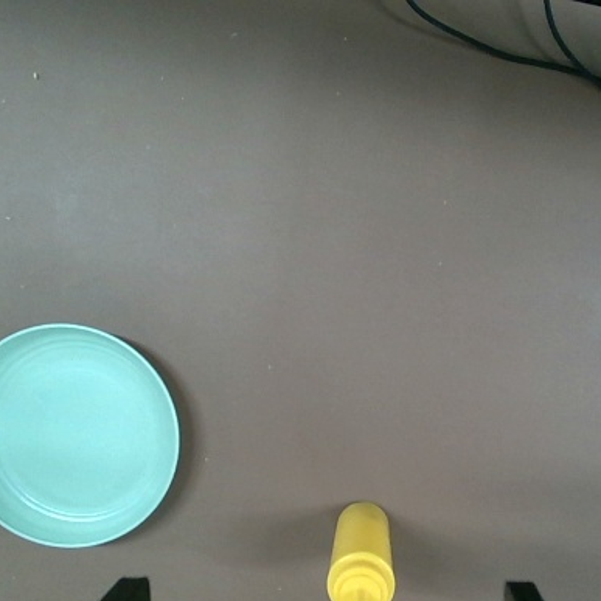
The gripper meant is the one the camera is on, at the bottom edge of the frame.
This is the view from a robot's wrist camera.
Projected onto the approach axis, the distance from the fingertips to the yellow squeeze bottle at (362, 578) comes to 24 cm.
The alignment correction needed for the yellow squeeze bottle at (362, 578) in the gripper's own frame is 1 cm right and 11 cm down.
